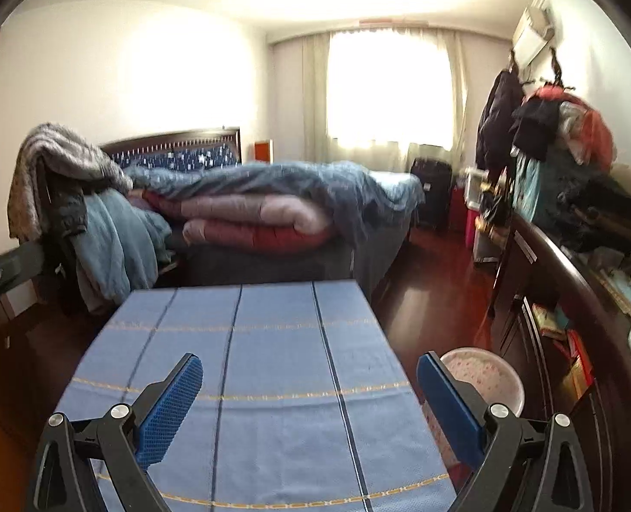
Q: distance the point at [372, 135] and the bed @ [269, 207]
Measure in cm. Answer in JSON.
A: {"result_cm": 266.8}
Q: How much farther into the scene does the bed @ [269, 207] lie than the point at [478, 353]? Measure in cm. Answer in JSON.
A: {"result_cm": 21.3}
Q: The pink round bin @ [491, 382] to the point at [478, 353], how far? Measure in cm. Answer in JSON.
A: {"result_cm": 8.8}
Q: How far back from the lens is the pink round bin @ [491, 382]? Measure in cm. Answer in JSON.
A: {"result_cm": 46.2}
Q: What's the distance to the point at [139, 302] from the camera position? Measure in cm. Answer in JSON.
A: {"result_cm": 52.3}
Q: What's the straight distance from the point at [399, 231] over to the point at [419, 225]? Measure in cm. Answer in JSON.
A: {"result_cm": 130.2}
